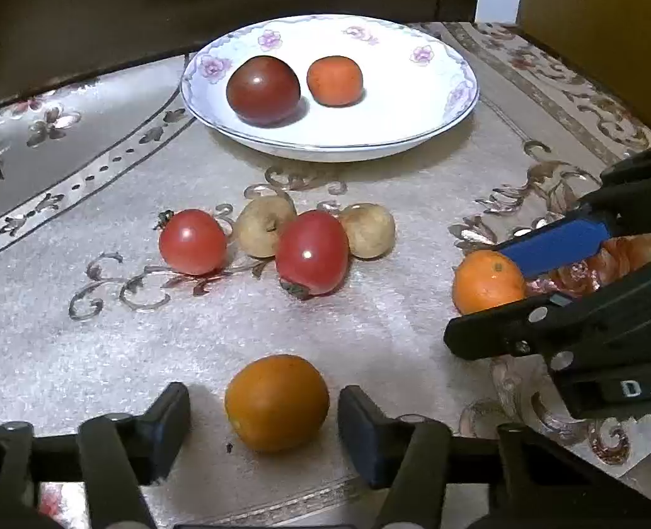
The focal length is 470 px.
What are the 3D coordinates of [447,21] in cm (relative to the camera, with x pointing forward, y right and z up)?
(40.3, 12.5, 23.5)

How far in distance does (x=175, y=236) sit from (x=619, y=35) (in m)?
0.85

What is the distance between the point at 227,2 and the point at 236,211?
205mm

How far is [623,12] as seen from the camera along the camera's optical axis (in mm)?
613

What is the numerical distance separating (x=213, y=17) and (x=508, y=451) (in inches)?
14.29

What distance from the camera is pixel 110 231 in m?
0.22

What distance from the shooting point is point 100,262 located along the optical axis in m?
0.21

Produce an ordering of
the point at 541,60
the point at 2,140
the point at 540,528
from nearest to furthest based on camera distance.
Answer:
1. the point at 540,528
2. the point at 2,140
3. the point at 541,60

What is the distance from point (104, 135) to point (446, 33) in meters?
0.31

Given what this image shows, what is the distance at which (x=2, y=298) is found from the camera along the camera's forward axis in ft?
0.62

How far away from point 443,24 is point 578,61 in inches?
22.23

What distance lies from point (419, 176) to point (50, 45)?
0.950 feet

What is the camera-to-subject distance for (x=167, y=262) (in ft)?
0.64

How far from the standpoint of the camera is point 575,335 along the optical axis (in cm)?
11.7

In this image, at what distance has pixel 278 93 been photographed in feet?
0.83

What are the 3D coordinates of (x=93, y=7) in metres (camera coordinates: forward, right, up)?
(0.284, -0.167, 0.198)

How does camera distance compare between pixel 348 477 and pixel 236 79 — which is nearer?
pixel 348 477

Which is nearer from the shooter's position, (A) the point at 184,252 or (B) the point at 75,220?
(A) the point at 184,252

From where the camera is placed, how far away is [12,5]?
252 millimetres

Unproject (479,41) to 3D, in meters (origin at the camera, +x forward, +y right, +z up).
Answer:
(0.385, 0.147, 0.205)

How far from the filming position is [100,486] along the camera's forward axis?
0.221 ft

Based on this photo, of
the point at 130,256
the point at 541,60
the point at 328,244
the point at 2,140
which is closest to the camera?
the point at 328,244
